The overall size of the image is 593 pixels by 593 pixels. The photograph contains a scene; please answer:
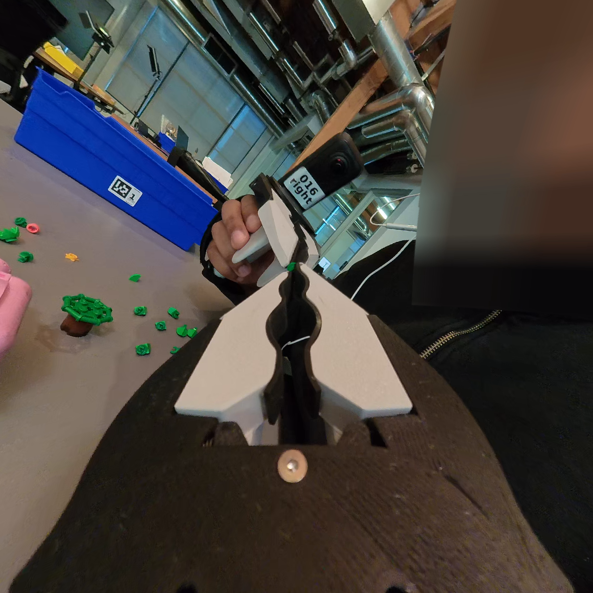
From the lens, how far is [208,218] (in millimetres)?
468

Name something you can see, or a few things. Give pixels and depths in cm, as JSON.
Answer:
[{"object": "blue bin", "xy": [106, 154], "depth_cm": 38.0}]

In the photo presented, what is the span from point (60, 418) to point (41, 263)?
144mm

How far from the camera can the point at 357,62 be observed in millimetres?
2524

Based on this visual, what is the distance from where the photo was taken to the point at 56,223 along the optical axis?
0.857 feet

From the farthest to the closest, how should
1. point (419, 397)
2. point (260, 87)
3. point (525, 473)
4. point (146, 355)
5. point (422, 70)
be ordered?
point (260, 87) → point (422, 70) → point (146, 355) → point (525, 473) → point (419, 397)

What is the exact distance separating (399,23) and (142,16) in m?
5.191

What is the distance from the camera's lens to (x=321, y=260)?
14.470 ft

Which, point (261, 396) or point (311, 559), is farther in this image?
point (261, 396)

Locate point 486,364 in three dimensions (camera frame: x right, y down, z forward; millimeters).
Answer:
(143, 51, 187)

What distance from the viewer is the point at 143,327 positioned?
0.224m

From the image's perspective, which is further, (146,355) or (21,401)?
(146,355)

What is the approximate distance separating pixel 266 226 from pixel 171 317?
0.538 feet

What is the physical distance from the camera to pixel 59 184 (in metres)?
0.338

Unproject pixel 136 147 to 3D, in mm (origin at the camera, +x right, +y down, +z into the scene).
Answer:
(-247, -230, 384)

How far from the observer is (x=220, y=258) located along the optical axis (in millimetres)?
247

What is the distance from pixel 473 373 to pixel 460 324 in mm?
45

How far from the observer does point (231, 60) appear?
4877 mm
